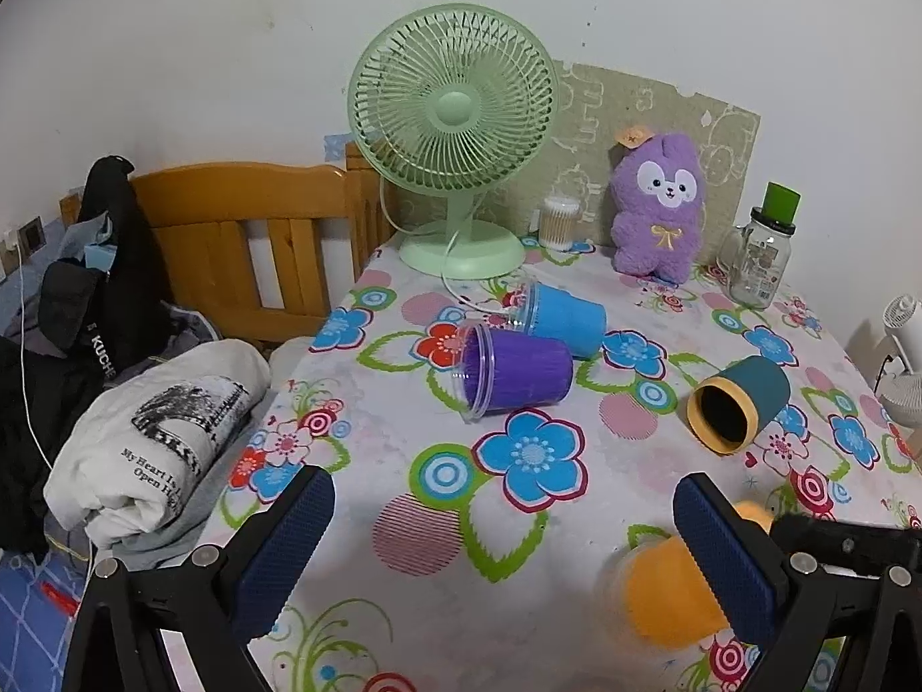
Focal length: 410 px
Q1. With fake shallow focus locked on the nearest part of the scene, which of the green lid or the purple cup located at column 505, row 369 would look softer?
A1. the green lid

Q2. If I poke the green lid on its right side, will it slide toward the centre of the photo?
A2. yes

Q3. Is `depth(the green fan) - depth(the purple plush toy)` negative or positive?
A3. negative

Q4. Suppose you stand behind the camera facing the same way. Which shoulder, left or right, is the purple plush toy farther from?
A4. left

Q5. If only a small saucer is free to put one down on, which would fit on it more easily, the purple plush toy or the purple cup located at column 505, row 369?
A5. the purple cup

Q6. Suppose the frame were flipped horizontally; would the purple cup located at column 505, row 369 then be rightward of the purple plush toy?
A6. yes

